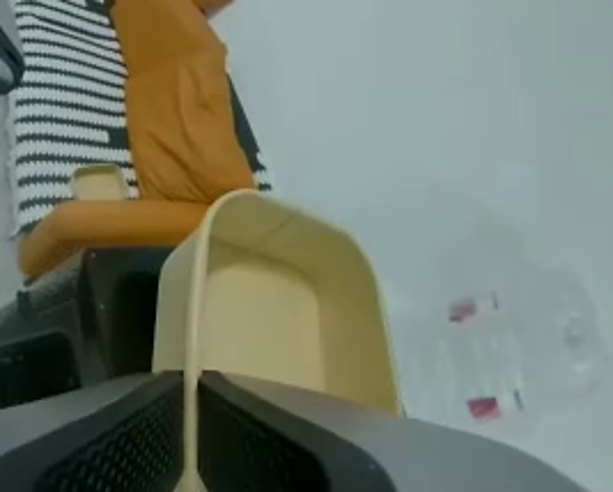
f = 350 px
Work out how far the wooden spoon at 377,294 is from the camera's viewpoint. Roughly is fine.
There isn't a wooden spoon in this view.

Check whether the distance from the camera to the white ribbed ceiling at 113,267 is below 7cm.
This photo doesn't show any white ribbed ceiling.

